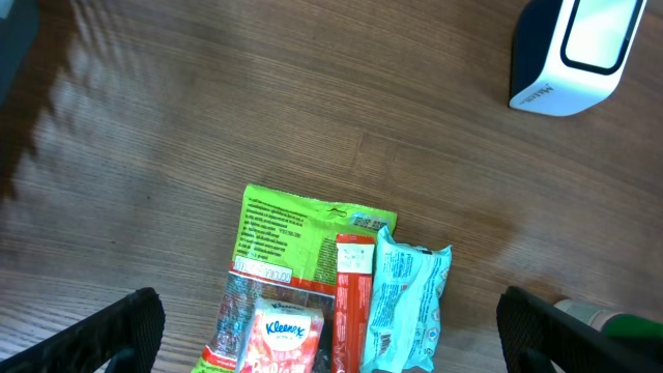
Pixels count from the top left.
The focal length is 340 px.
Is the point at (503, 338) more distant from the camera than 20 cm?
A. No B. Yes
A. No
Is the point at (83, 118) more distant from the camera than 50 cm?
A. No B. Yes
A. No
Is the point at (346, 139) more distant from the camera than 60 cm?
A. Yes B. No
B. No
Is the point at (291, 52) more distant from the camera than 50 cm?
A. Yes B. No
B. No
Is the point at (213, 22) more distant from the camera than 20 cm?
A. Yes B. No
A. Yes
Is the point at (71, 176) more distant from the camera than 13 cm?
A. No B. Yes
B. Yes
